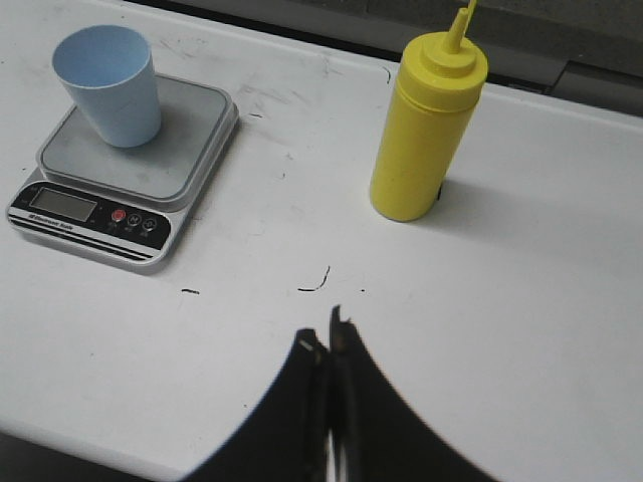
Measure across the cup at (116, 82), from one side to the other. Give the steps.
Real size ≈ 7.2 cm
Edge pixels: (78, 108), (151, 60)
Size in pixels = √((151 - 78)² + (108 - 60)²) = 87 px
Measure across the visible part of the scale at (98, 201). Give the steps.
Real size ≈ 14.9 cm
Edge pixels: (55, 128), (196, 201)
Size in pixels = √((196 - 55)² + (201 - 128)²) = 159 px
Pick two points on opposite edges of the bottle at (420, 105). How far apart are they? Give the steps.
Real size ≈ 5.7 cm
Edge pixels: (391, 98), (468, 119)
Size in pixels = √((468 - 391)² + (119 - 98)²) = 80 px
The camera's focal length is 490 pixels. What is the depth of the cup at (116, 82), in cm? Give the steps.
Depth = focal length · real size / size in pixels = 490 · 7.2 / 87 = 40.6 cm
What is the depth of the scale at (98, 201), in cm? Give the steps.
Depth = focal length · real size / size in pixels = 490 · 14.9 / 159 = 45.9 cm
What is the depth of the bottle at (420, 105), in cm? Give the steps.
Depth = focal length · real size / size in pixels = 490 · 5.7 / 80 = 34.9 cm
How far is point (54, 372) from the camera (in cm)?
37.9
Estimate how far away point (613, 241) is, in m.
0.476
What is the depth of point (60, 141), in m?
0.453
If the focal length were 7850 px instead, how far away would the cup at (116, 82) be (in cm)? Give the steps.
Depth = focal length · real size / size in pixels = 7850 · 7.2 / 87 = 649.7 cm
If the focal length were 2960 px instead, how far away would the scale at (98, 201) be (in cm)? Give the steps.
Depth = focal length · real size / size in pixels = 2960 · 14.9 / 159 = 277.4 cm
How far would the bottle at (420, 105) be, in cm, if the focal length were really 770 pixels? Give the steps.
Depth = focal length · real size / size in pixels = 770 · 5.7 / 80 = 54.9 cm
